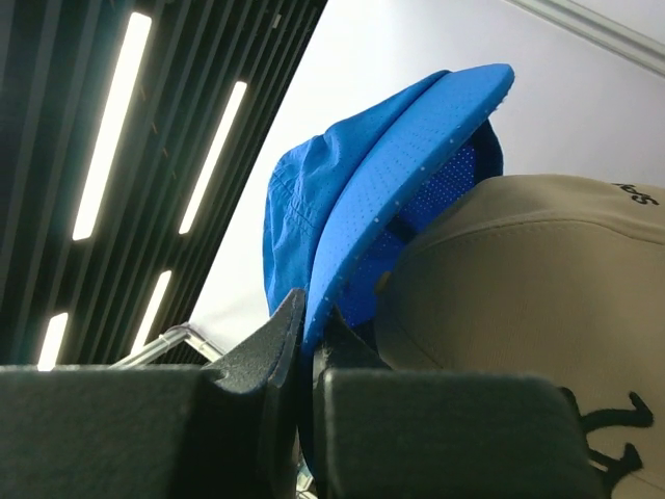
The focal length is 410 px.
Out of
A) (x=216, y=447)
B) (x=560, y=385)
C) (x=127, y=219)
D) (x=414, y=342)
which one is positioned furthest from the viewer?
(x=127, y=219)

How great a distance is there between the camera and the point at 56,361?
263.0cm

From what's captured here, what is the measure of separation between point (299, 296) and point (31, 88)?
1933 millimetres

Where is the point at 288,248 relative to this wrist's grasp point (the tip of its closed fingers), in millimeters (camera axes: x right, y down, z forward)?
(-11, -19, 25)

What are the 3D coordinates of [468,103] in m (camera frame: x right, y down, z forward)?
(0.040, -0.042, 0.117)

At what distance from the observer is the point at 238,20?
2.40m

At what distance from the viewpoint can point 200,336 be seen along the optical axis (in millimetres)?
1128

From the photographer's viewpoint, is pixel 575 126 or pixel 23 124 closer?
pixel 575 126

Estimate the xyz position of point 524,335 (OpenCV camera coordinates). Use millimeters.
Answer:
(77, 35, 159)

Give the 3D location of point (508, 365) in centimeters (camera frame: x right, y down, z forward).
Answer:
(7.1, 4.7, 15.9)

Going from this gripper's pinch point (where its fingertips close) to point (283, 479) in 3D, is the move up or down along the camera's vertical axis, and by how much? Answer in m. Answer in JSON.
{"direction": "down", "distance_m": 0.025}

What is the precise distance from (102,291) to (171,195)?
2.599ft

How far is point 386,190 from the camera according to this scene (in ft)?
0.37

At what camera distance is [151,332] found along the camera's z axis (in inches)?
140.02

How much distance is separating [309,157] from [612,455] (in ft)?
0.54

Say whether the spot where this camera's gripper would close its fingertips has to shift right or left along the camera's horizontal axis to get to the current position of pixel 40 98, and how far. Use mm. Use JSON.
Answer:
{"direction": "left", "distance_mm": 1150}

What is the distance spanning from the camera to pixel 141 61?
1976 mm

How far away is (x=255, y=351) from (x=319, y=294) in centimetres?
2.3

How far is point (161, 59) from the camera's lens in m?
2.06

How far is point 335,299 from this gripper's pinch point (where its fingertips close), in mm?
48

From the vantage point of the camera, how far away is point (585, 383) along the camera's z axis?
0.15 meters

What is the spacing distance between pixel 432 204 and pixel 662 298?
11.1cm

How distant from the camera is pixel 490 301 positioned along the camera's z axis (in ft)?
0.55

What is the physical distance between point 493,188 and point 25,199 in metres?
2.22

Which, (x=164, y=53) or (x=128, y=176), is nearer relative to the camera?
(x=164, y=53)

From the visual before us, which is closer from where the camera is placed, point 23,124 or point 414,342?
point 414,342

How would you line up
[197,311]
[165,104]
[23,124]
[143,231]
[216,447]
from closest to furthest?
[216,447], [197,311], [23,124], [165,104], [143,231]
